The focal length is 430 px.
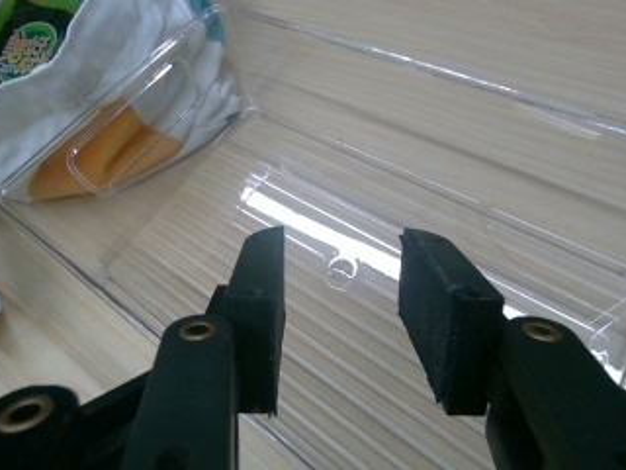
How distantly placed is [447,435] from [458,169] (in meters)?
0.143

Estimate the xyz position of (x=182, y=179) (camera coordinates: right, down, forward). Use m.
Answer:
(-0.086, -0.037, 0.278)

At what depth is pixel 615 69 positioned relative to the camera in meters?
0.268

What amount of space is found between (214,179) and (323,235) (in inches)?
3.38

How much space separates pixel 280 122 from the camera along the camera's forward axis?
291mm

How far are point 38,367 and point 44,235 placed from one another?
0.293 ft

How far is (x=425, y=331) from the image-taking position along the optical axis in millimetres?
88

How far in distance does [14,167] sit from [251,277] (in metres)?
0.210

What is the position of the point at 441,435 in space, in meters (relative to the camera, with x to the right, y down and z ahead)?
(0.054, 0.085, 0.181)

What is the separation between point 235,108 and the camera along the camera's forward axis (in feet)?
0.961

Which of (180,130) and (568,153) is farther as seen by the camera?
(180,130)

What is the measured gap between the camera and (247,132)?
0.953 feet

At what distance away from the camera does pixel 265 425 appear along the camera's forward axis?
7.62 inches

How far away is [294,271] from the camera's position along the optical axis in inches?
9.09

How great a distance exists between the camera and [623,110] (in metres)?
0.251

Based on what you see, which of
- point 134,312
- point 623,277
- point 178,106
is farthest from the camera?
point 178,106

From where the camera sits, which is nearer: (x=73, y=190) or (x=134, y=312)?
(x=134, y=312)
